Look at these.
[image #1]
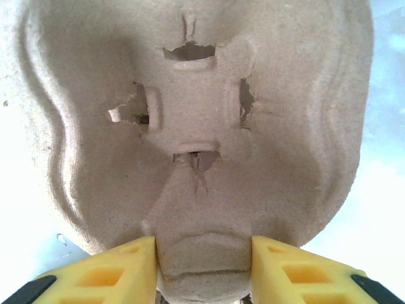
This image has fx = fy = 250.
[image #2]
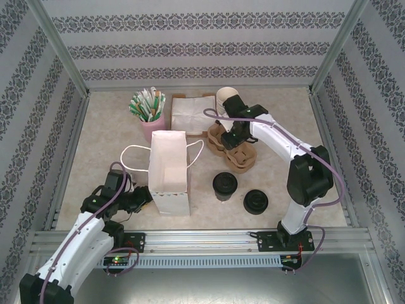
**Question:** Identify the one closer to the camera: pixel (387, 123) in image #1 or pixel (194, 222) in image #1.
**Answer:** Pixel (194, 222) in image #1

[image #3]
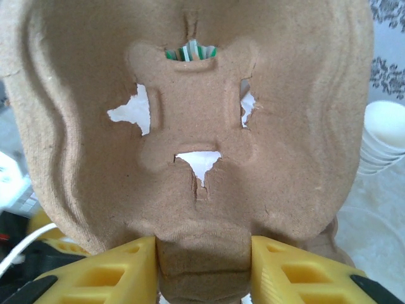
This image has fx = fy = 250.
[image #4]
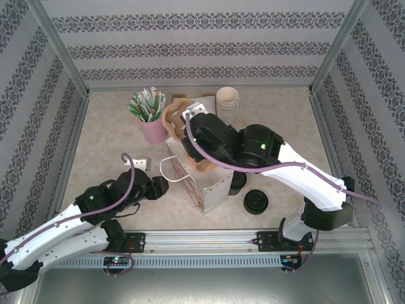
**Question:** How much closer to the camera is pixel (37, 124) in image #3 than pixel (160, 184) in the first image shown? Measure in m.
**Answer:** 0.036 m

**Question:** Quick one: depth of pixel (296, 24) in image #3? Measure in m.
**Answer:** ~0.079 m

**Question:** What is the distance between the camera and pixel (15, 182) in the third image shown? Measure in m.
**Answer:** ~0.195 m

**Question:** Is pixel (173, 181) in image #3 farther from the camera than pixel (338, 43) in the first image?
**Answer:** Yes

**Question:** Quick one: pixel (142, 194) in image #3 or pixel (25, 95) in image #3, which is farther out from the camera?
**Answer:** Pixel (142, 194) in image #3

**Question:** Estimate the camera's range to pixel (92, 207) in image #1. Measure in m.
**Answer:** ~0.087 m

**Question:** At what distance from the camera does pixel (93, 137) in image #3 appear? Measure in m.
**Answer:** ~0.083 m

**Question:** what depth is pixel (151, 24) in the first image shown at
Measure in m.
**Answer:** ~0.092 m

